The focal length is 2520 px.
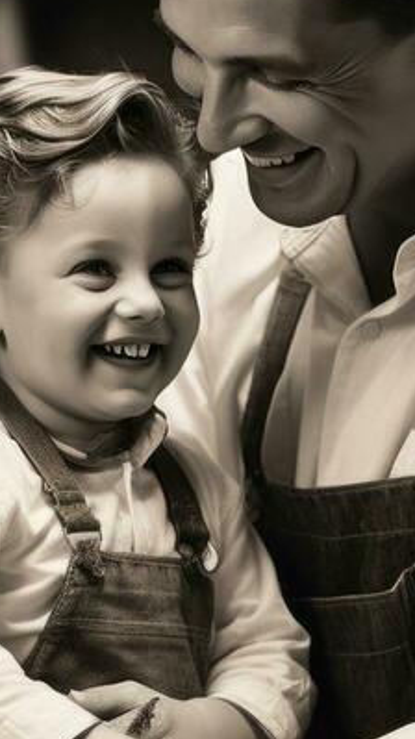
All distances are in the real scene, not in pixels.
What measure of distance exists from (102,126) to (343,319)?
343mm

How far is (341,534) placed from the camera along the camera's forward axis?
6.40ft

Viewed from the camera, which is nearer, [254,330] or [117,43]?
[254,330]

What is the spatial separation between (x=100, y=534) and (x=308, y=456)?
0.94 feet

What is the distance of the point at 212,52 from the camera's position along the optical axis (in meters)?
1.79

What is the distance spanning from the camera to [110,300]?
1.79 metres

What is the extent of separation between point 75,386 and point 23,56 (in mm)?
3424

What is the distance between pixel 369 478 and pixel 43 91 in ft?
1.32

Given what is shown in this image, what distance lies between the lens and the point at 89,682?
70.6 inches

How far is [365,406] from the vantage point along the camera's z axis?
6.48 feet

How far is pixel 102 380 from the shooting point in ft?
5.93

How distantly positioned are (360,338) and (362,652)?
249 mm

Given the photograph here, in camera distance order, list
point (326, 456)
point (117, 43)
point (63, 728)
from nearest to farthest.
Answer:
point (63, 728) < point (326, 456) < point (117, 43)

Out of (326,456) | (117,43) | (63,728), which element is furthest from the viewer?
(117,43)

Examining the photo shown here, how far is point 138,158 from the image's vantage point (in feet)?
5.98

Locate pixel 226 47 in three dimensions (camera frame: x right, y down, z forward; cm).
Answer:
(1, -23, 178)

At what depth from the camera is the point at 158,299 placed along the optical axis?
71.2 inches

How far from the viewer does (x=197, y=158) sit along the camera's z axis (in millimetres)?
1904

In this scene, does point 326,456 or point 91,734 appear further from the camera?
point 326,456

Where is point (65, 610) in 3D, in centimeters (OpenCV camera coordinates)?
(-10, 17, 177)

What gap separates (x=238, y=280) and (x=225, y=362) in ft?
0.27

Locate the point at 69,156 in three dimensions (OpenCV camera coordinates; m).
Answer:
(-0.10, -0.15, 1.79)
